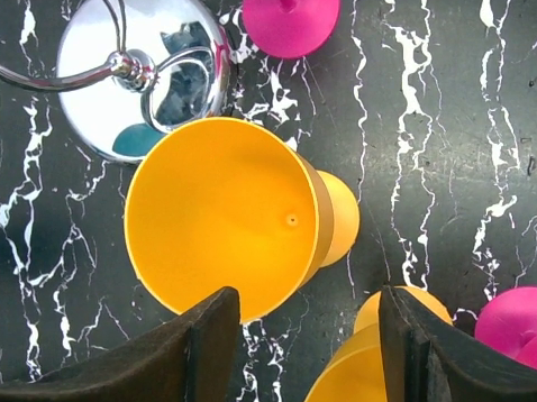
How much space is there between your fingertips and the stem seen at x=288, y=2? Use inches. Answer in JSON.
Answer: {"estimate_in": 9.9}
